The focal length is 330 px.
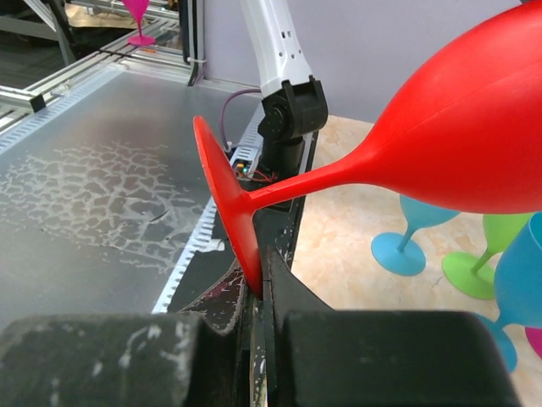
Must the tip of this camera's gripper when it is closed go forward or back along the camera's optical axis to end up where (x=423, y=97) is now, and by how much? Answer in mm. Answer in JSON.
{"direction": "back", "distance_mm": 36}

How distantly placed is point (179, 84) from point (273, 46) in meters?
0.40

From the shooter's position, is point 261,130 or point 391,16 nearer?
point 261,130

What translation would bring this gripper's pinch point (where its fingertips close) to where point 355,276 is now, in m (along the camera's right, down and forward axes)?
(0.110, 0.069, 0.269)

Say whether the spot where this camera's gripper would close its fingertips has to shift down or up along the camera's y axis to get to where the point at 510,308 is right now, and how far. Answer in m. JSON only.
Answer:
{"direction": "down", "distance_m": 0.071}

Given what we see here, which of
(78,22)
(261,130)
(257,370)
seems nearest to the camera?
(257,370)

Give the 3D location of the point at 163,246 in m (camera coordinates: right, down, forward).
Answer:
(-0.134, 0.050, 0.415)

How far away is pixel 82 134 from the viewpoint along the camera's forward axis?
22.52 inches

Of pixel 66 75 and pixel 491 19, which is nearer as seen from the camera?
pixel 491 19

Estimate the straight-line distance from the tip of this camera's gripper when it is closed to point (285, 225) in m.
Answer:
0.32

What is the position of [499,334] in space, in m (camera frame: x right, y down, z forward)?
(0.261, 0.146, 0.374)

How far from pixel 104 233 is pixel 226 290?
1.251 ft

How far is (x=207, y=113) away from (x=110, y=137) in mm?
196

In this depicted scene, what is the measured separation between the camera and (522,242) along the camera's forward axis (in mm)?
272

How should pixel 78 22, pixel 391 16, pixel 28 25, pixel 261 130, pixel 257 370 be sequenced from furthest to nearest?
1. pixel 28 25
2. pixel 78 22
3. pixel 391 16
4. pixel 261 130
5. pixel 257 370

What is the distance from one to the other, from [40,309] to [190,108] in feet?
1.53

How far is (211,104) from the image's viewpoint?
0.70 metres

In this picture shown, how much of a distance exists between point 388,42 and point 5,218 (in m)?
0.72

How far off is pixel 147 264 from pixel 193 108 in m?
0.40

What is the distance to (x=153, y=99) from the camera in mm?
694

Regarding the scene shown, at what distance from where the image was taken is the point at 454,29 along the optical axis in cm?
63.6

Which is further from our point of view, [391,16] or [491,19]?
[391,16]

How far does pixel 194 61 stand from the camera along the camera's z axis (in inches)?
30.13

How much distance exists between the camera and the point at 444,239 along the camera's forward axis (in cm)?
48.3

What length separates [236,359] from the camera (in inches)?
1.98

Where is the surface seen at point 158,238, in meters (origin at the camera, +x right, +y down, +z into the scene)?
(-0.143, 0.041, 0.422)

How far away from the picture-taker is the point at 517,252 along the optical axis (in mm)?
276
